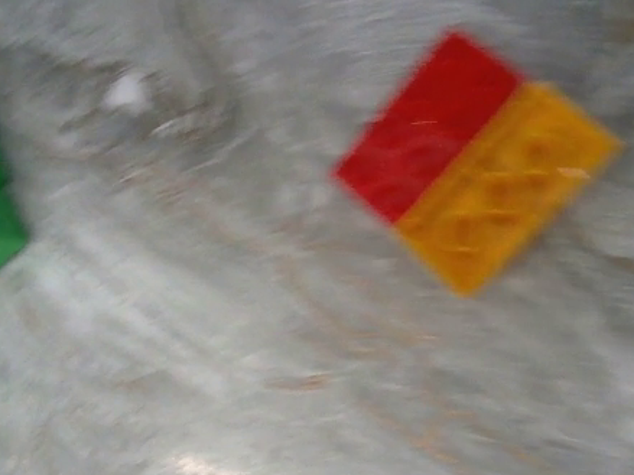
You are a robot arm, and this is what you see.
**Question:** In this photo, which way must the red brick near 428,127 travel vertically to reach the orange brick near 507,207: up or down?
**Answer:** down

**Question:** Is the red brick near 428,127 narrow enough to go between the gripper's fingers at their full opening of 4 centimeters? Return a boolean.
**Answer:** True

